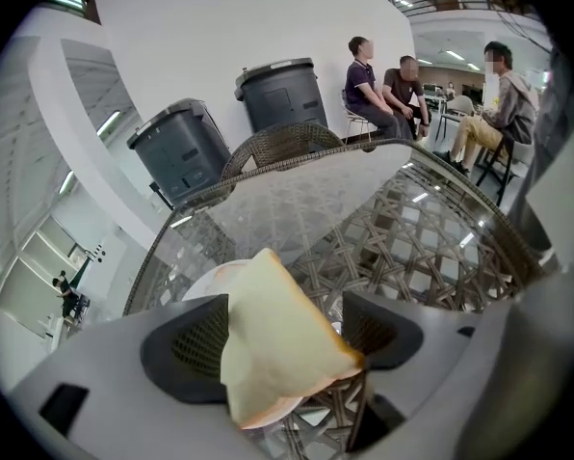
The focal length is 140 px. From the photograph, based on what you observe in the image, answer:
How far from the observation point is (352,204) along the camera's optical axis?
0.203 meters

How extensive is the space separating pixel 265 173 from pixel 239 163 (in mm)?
417

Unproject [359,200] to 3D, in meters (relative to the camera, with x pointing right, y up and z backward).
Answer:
(0.111, 0.045, -0.205)

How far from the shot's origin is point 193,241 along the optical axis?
9.61 inches

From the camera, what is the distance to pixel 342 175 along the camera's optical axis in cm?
25.6

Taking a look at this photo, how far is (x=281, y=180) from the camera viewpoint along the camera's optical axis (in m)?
0.297

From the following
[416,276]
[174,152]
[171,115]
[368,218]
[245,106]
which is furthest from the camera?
[245,106]

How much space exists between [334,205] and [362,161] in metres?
0.150

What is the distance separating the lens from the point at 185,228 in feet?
0.924

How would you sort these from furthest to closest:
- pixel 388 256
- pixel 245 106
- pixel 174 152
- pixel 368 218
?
pixel 245 106 → pixel 174 152 → pixel 368 218 → pixel 388 256

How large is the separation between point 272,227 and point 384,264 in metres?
0.156

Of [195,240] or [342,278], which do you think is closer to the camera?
[342,278]

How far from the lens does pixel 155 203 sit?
2.193m

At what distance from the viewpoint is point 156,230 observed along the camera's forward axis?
0.966 meters

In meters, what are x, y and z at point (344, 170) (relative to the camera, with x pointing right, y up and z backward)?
(0.114, 0.118, -0.264)

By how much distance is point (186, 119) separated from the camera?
25.92 inches

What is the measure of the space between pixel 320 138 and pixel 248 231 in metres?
0.555

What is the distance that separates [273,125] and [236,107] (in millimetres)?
1146

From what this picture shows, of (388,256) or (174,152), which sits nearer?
(388,256)

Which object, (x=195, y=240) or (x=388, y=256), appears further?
(x=195, y=240)

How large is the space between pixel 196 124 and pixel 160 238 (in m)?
0.903

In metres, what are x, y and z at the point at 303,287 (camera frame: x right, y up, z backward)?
(0.018, -0.061, -0.147)

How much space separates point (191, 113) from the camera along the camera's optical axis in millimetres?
664
